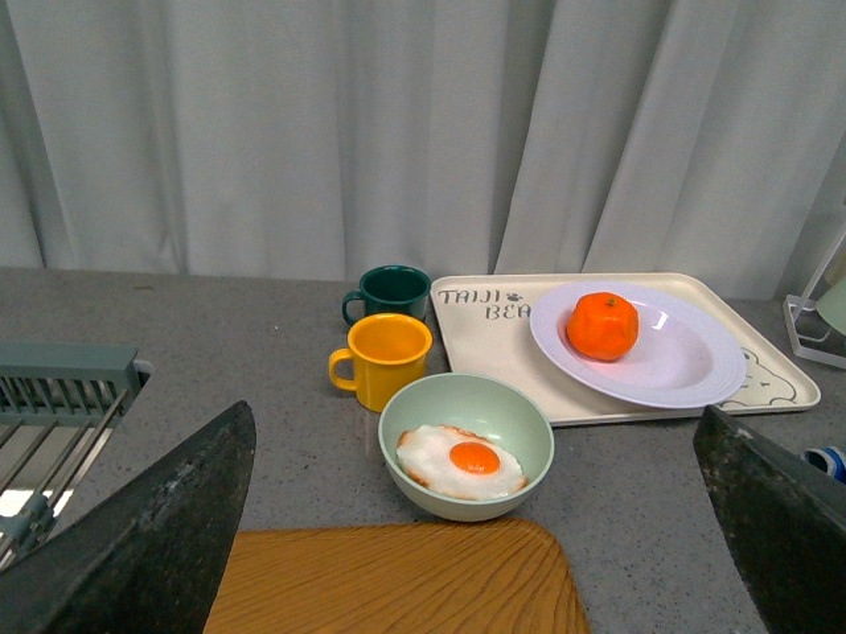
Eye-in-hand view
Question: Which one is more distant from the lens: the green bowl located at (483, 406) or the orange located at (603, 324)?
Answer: the orange

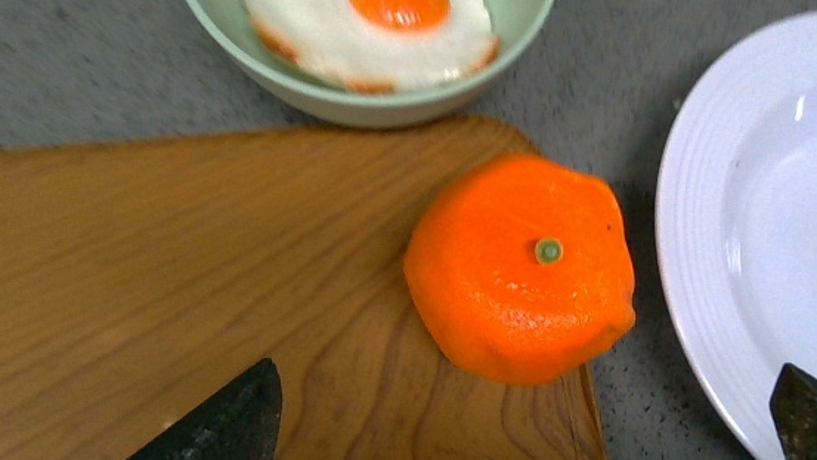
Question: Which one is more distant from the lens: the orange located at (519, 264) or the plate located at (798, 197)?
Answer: the plate

